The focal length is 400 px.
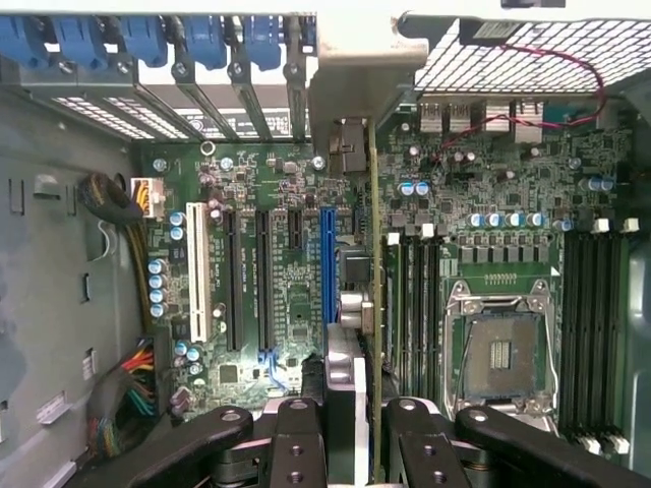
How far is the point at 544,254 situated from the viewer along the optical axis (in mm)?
262

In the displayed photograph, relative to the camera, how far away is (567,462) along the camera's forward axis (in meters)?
0.08

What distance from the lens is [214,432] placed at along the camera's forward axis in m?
0.09

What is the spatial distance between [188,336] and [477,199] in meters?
0.21

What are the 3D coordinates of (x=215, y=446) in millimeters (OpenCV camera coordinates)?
(-25, 45, 89)

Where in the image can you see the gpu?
[374,306]

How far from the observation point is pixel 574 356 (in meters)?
0.27

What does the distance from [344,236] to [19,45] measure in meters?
0.18

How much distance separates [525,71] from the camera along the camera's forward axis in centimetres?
19.1

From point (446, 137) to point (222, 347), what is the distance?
199mm

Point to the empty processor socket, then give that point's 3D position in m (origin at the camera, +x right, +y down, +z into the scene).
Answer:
(501, 351), at (0.120, 0.069, 0.269)

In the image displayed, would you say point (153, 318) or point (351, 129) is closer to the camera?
point (351, 129)

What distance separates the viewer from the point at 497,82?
20.7 cm

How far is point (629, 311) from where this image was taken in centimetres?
27.3

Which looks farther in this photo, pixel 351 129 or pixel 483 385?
pixel 483 385

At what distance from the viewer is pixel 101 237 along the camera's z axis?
0.21 metres

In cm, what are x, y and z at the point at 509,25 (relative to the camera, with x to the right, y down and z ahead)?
(5.5, -6.6, 11.8)

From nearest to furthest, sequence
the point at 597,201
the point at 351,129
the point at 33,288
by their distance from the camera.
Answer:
the point at 351,129
the point at 33,288
the point at 597,201

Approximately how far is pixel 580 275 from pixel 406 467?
0.25 metres
